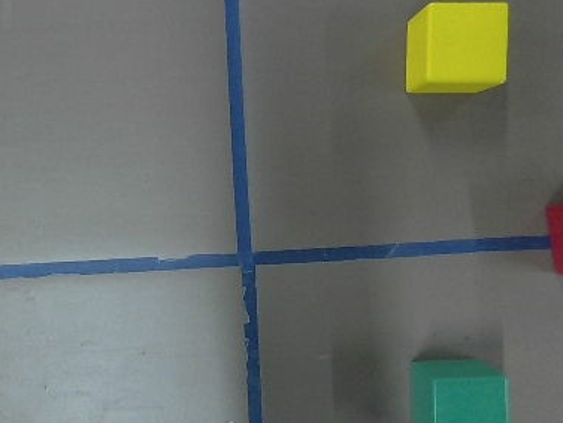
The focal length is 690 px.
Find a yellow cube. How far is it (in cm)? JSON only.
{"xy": [456, 54], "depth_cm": 43.2}
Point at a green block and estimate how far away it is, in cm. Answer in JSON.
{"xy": [460, 396], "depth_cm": 44.6}
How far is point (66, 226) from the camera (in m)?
0.494
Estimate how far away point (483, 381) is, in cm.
44.6
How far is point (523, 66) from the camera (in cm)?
47.8
